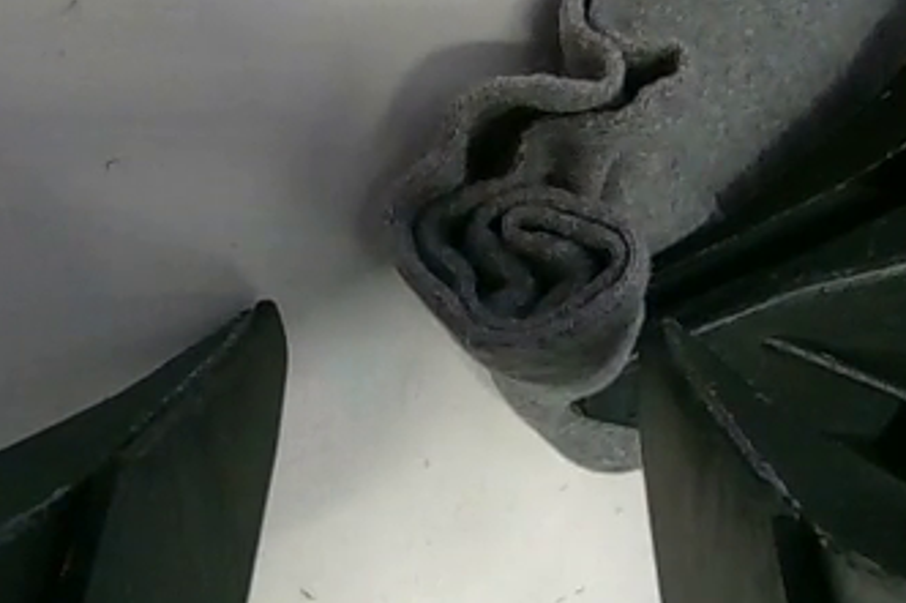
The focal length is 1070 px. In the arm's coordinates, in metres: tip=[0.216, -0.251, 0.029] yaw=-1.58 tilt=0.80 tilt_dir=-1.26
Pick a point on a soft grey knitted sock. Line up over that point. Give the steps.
Soft grey knitted sock: pixel (751, 6)
Where the gripper would land: (399, 294)
Gap right in the picture: about 0.080 m
Gap up in the picture: about 0.020 m
Picture right, in the arm's axes = (cos(yaw), sin(yaw)) = (cos(-1.58), sin(-1.58)) = (-0.009, -1.000)
Picture up, in the arm's axes = (-sin(yaw), cos(yaw)) = (1.000, -0.009)
Move = gap right * picture right + gap up * picture up = 0.080 * (-0.009, -1.000) + 0.020 * (1.000, -0.009) = (0.019, -0.080) m
Target = tip + move = (0.216, -0.251) + (0.019, -0.080) = (0.235, -0.331) m
Length of the move = sqrt(0.019^2 + (-0.080)^2) = 0.082 m
Already lined up (within 0.02 m)? 0.082 >= 0.02, so no
